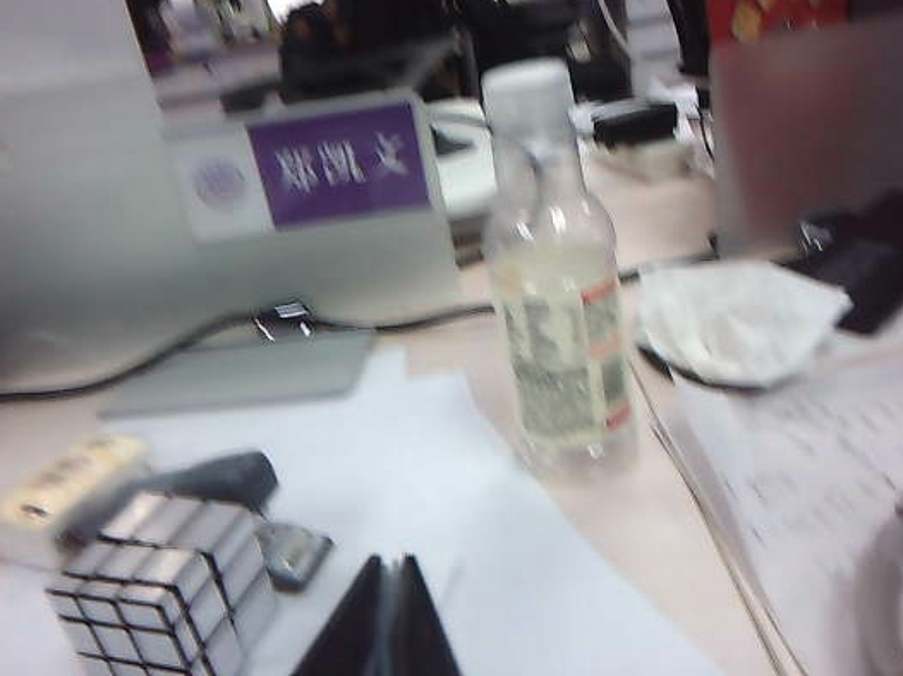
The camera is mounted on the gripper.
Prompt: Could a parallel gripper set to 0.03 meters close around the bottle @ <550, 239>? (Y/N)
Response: N.

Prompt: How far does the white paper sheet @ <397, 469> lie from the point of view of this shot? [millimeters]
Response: Approximately 435 millimeters.

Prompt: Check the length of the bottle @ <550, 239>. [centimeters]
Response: Roughly 20.2 centimeters.

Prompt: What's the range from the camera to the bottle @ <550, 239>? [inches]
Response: I'd say 14.1 inches.

